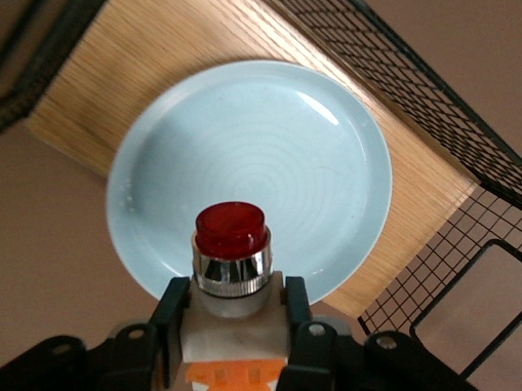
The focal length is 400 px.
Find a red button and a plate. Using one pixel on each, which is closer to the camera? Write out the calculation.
Red button: pixel (231, 229), depth ~ 12.7 cm
Plate: pixel (270, 134), depth ~ 25.7 cm
Comparison: 12.7 < 25.7
Answer: red button
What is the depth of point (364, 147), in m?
0.271
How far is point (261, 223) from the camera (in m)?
0.131
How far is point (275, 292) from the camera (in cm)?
14.1
